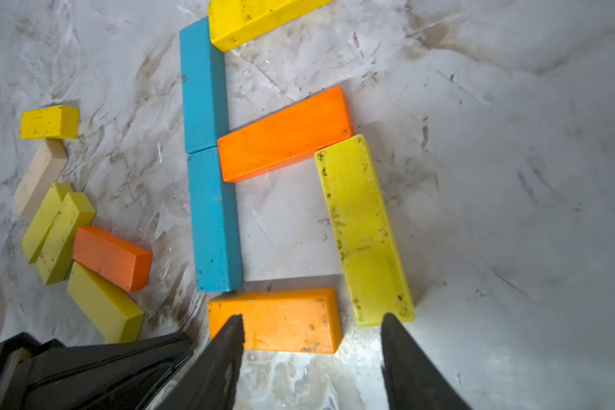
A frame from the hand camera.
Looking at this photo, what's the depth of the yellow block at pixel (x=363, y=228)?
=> 0.126 m
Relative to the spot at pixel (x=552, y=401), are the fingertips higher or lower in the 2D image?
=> Higher
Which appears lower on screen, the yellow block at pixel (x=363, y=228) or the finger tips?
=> The finger tips
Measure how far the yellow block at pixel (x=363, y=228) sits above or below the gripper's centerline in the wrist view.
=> Up: 0.014 m
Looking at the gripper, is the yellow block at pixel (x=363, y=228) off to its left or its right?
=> Right
